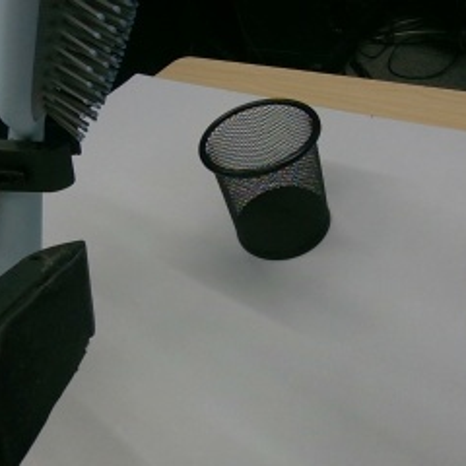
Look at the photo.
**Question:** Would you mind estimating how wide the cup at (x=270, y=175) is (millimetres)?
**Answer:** 76 millimetres

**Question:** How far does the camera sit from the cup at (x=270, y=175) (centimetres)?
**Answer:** 28.3 centimetres

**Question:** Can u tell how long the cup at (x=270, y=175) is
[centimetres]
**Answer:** 12.6 centimetres

